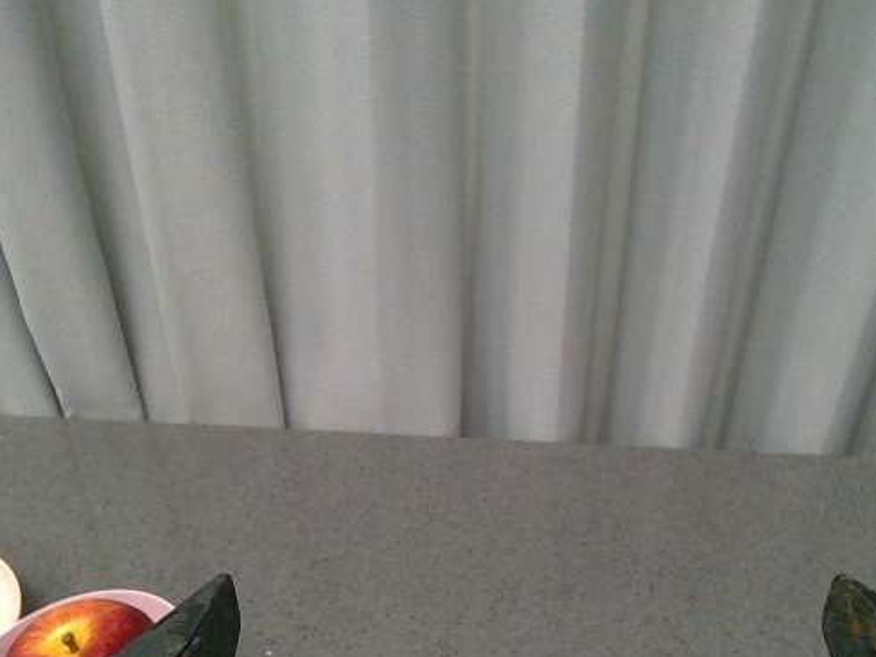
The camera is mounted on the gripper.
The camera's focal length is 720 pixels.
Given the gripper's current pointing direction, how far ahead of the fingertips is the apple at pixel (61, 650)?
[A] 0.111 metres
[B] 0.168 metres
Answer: [B] 0.168 metres
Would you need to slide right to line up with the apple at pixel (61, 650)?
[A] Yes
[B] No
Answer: [B] No
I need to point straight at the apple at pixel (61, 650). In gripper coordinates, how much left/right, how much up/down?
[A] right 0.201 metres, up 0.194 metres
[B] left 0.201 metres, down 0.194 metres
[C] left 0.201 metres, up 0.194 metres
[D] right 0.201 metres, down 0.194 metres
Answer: [B] left 0.201 metres, down 0.194 metres
